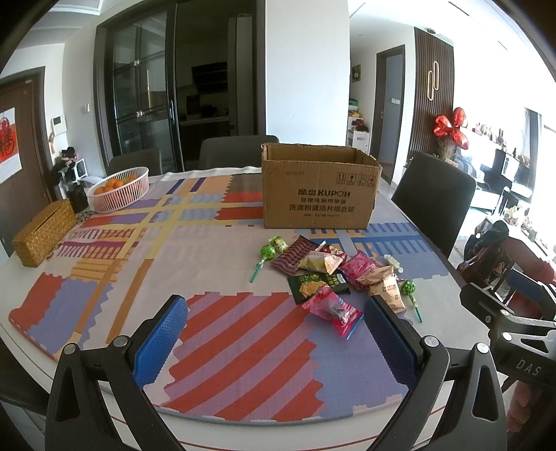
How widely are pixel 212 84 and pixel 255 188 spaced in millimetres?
3347

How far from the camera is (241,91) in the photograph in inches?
54.37

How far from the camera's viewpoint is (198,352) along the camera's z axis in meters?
0.23

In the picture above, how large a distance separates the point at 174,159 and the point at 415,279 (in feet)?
6.06

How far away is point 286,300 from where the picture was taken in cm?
30.2

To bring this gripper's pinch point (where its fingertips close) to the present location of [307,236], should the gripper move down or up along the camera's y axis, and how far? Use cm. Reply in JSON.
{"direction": "up", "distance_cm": 3.5}

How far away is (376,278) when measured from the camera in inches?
11.23

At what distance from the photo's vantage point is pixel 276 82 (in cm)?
119.6

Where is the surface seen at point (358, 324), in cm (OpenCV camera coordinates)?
(11.4, 12.2, 26.1)

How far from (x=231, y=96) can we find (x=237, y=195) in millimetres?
1371

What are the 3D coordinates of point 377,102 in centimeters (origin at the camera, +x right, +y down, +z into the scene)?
(171.5, -224.3, 275.5)

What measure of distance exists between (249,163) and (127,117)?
4.867 feet

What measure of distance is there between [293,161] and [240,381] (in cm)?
34.5

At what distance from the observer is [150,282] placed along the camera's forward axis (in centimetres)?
32.0

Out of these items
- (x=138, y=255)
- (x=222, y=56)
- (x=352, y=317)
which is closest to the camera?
(x=352, y=317)

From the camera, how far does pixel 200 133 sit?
307.7 cm

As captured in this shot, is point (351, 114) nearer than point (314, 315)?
No

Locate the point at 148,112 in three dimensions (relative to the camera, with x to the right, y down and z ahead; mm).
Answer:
(-1082, -1051, 1358)

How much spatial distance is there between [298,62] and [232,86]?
0.59 m

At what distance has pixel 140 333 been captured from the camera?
0.222ft

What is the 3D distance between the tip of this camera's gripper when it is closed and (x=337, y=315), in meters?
0.15

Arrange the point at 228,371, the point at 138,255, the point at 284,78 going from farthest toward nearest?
1. the point at 284,78
2. the point at 138,255
3. the point at 228,371

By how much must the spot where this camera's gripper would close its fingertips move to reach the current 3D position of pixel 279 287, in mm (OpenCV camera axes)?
(6, 45, 191)

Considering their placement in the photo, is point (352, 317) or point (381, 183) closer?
point (352, 317)

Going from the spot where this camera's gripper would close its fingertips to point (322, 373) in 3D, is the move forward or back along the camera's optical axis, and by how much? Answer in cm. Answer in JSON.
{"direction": "forward", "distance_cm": 7.7}

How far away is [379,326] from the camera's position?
0.286ft

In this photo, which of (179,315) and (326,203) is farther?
(326,203)
